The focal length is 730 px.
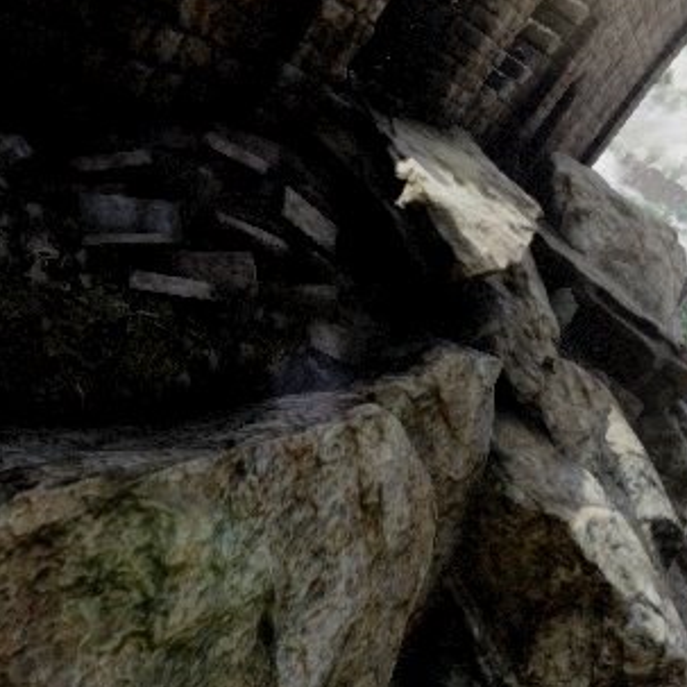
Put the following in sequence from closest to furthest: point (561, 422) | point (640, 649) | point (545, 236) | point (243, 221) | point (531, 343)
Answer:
point (243, 221)
point (640, 649)
point (561, 422)
point (531, 343)
point (545, 236)

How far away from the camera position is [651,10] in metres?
19.8

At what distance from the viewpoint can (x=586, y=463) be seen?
10672mm

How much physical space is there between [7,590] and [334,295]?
15.5 feet

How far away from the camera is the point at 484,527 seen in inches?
350

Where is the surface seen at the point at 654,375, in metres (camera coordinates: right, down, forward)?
(7.62, 0.71, 17.37)

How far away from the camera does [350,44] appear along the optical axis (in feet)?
31.3

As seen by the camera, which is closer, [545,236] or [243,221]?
[243,221]

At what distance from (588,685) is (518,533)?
1.95m

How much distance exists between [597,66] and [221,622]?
19.5 meters

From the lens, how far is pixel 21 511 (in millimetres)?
3873

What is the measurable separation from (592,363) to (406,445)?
11.3 meters

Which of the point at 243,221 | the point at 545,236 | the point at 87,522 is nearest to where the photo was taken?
the point at 87,522

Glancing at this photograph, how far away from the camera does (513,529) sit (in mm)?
8810

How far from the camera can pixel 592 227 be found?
709 inches

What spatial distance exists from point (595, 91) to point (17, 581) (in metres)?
21.7

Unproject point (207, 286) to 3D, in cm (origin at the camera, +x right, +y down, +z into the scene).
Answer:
(-125, -57, 692)

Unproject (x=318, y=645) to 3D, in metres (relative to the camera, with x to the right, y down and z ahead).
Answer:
(-0.16, 2.24, 5.80)

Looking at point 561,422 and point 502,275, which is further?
point 502,275

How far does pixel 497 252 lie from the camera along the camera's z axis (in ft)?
31.1

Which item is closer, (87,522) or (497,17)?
(87,522)

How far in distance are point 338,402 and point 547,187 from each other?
43.7 ft

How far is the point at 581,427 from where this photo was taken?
1091 centimetres
